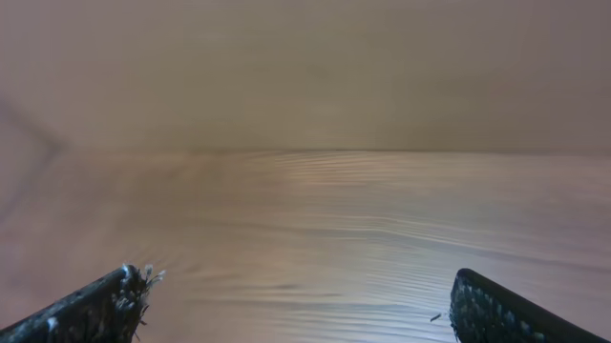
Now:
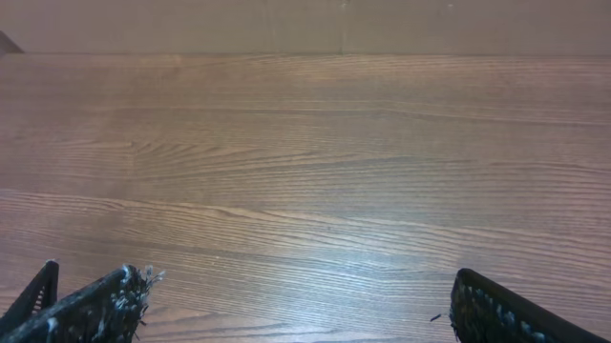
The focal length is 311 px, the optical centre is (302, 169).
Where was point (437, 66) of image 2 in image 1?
[459, 168]
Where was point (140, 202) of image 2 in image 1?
hidden
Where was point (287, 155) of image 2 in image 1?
[264, 286]
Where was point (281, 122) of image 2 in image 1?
[264, 240]
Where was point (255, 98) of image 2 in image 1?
[244, 207]
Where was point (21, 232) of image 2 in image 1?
out of view
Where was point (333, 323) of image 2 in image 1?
out of view
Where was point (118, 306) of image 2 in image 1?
on the gripper
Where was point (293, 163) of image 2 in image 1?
[268, 298]
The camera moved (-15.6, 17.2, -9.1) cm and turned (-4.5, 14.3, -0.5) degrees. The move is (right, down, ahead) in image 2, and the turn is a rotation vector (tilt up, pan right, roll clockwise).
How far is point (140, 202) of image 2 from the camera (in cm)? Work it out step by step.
In image 1: hidden, so can't triangulate
Depth ~ 54.7 cm
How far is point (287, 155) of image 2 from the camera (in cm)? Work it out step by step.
In image 1: (264, 286)
Lens distortion: small
Corrected for the turn = (264, 286) rotated by (4.5, -14.3, 0.5) degrees = (182, 265)
Parallax in y = 265 - 155 = 110 px
Pixels from centre = 265 - 169 = 96 px
Depth = (focal length * move down - pixels from centre * move ahead) / parallax = (311 * 17.2 - 96 * (-9.1)) / 110 = (5349.2 - (-873.6)) / 110 = 6222.8 / 110 = 56.6 cm
